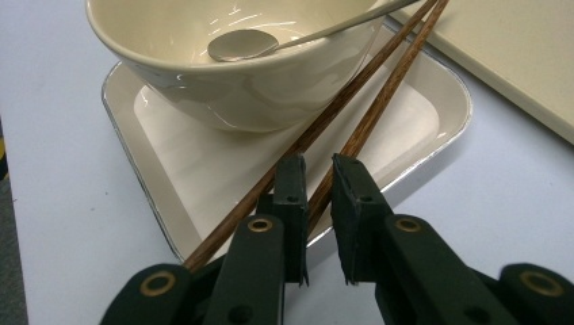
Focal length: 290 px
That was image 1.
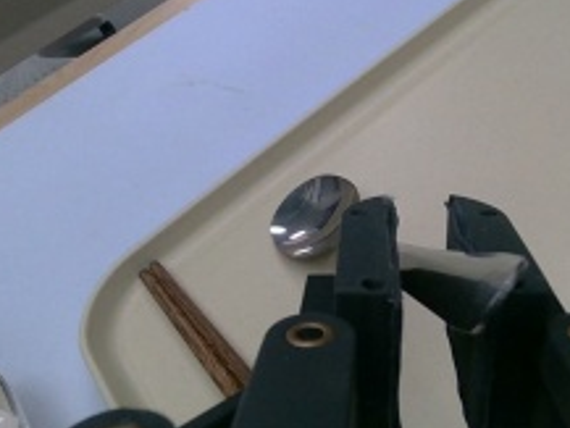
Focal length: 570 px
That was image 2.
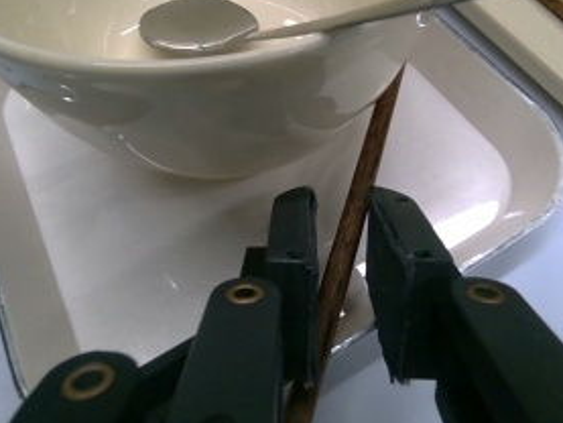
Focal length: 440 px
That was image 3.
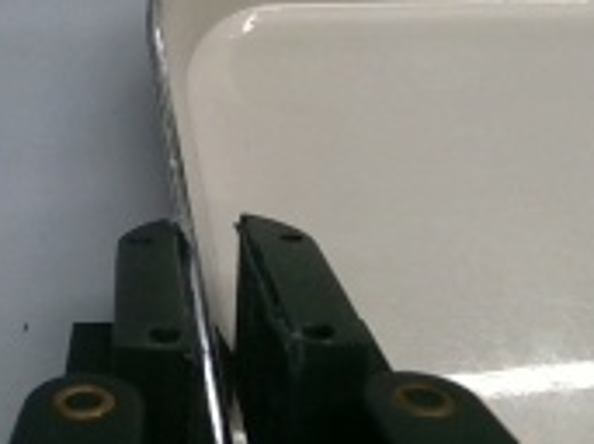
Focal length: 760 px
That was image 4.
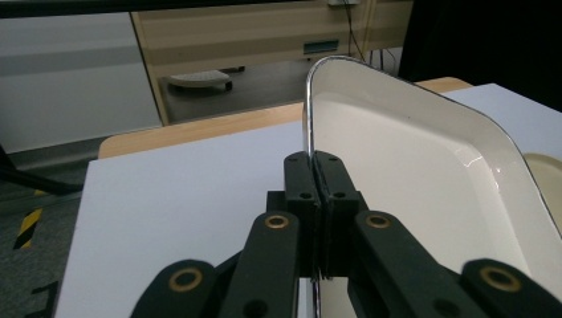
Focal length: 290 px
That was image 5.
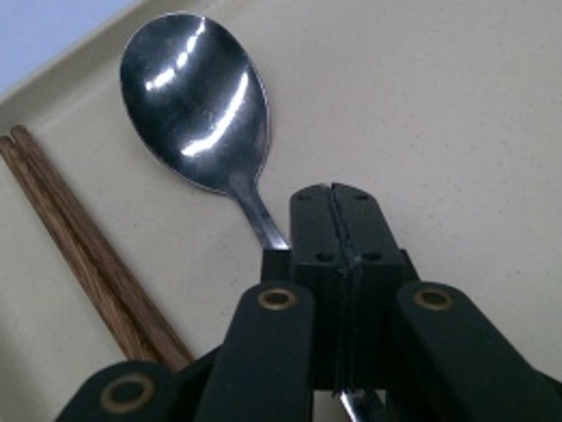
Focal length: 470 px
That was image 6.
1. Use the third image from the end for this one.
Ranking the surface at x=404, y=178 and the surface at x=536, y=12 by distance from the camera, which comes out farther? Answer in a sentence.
My answer is the surface at x=536, y=12.
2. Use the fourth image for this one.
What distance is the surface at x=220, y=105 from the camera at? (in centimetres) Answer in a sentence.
It's 13 cm away.
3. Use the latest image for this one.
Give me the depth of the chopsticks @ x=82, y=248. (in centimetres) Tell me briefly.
Maybe 12 cm.
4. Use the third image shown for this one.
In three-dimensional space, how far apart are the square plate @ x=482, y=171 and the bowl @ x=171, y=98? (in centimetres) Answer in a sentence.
I get 10 cm.
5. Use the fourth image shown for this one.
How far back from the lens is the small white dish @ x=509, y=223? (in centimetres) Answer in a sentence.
It's about 14 cm away.
